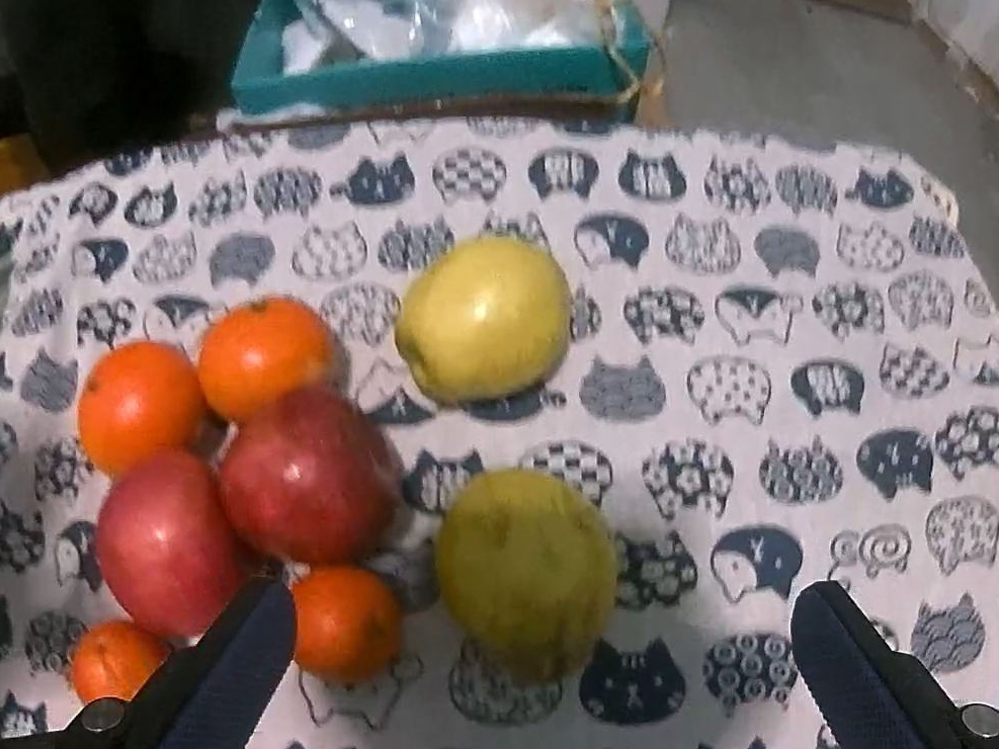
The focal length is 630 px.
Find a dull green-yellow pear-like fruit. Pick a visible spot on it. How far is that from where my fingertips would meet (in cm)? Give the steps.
Where the fingertips would meet: pixel (548, 587), depth ≈ 12.9 cm
Dull green-yellow pear-like fruit: pixel (527, 571), depth ≈ 19.4 cm
Ahead = object depth - fingertip depth = 19.4 - 12.9 = 6.5 cm
Right of the fingertips ≈ -0.6 cm
Down from the fingertips ≈ 1.3 cm
Total distance = √(ahead² + right² + down²) = √(6.5² + (-0.6)² + 1.3²) = 6.7 cm
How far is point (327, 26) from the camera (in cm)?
48.1
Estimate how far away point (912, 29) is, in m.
1.298
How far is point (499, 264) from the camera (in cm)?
25.2
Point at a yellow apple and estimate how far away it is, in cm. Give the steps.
Location: (485, 318)
Edge pixels: (399, 354), (569, 286)
Span in pixels = √((569 - 399)² + (354 - 286)²) = 183 px
True span ≈ 7.8 cm
Depth = focal length × true span / span in pixels = 630 × 7.8 / 183 = 26.9 cm
